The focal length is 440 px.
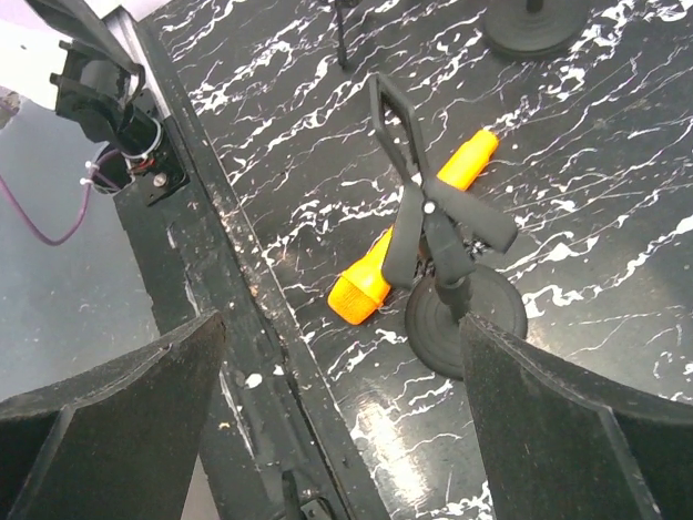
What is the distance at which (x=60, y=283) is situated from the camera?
579 mm

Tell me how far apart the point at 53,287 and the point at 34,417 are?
0.630 m

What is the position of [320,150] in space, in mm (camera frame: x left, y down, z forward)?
(31, -131, 521)

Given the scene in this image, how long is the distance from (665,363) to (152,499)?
396mm

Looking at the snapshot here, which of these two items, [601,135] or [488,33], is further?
[488,33]

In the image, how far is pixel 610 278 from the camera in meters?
0.381

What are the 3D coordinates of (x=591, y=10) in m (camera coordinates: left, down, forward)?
(-0.267, -0.272, 0.474)

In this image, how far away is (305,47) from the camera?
0.583 meters

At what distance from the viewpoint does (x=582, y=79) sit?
17.75 inches

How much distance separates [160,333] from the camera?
0.504m

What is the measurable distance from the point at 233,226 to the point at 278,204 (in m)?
0.064

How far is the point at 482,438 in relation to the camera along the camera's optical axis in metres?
0.122

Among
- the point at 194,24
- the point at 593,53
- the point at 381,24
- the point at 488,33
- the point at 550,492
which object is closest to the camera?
the point at 550,492

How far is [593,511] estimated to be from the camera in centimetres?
7.1

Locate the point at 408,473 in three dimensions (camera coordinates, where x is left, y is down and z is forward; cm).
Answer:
(-5.5, 18.8, 37.8)

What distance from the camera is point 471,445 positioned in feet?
1.218

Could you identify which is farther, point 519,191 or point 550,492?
point 519,191

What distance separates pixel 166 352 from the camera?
0.337ft

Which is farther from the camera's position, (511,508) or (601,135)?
(601,135)

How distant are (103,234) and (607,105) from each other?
620 mm

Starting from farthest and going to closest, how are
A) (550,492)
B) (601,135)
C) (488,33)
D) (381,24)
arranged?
(381,24)
(488,33)
(601,135)
(550,492)

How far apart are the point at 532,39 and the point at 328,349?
1.293 ft

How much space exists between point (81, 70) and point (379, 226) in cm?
37.1
